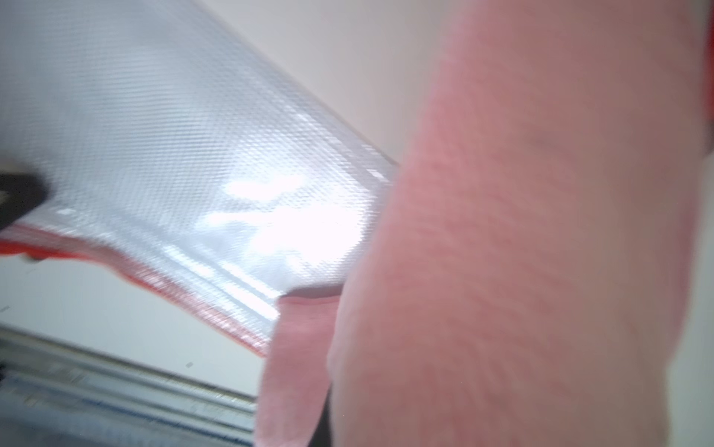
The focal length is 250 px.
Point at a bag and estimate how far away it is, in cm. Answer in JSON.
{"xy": [193, 155], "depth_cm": 13.7}
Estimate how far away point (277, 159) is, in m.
0.136
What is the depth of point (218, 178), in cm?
14.1
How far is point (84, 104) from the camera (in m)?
0.130
